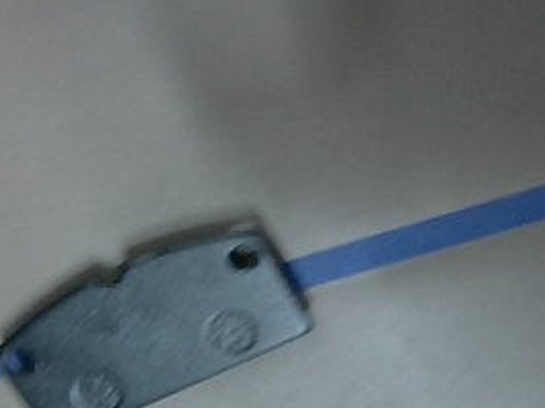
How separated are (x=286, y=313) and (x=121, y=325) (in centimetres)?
4.7

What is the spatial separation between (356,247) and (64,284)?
0.279 feet

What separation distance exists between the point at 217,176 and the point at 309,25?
0.05 m

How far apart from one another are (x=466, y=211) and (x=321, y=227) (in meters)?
0.04

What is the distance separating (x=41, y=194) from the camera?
0.27 meters

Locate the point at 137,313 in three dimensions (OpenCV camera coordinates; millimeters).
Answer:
(-38, 31, 269)

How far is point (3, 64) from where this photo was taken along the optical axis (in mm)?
262

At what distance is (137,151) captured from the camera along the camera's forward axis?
0.27 m

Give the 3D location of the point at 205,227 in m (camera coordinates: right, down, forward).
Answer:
(-0.019, 0.007, 0.271)

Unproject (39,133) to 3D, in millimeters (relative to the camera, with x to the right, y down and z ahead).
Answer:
(-63, -19, 266)

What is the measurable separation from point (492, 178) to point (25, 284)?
13.7cm

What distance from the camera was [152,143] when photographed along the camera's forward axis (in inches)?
10.45

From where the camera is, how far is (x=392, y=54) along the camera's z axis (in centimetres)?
25.6

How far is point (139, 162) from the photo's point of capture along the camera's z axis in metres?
0.27

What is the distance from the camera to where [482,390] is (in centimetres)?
28.0

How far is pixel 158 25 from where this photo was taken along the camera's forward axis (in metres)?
0.26

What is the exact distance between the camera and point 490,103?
10.14 inches

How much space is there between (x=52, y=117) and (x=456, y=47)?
0.361 ft
